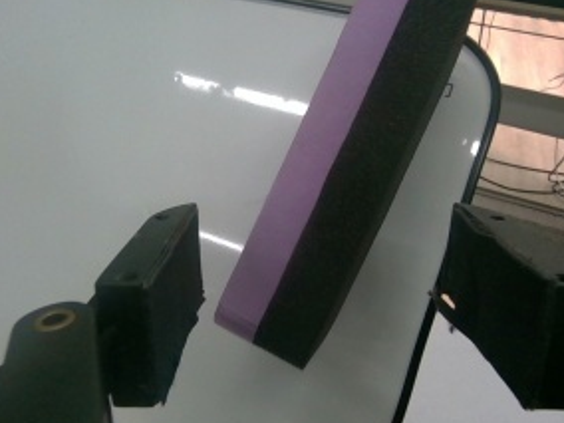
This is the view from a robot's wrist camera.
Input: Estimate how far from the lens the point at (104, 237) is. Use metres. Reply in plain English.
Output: The point at (104, 237) appears at a camera distance of 0.185 m.
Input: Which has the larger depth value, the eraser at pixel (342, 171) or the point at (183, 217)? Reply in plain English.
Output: Between the eraser at pixel (342, 171) and the point at (183, 217), the more distant from the lens is the eraser at pixel (342, 171).
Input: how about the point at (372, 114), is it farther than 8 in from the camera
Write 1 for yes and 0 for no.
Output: 0
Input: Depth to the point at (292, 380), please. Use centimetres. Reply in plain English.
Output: The estimated depth of the point at (292, 380) from the camera is 16.0 cm.
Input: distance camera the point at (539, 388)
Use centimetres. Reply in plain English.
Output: The estimated depth of the point at (539, 388) from the camera is 7.0 cm.
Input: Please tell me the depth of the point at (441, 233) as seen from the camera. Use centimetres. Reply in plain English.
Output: Looking through the camera, the point at (441, 233) is about 14.9 cm away.
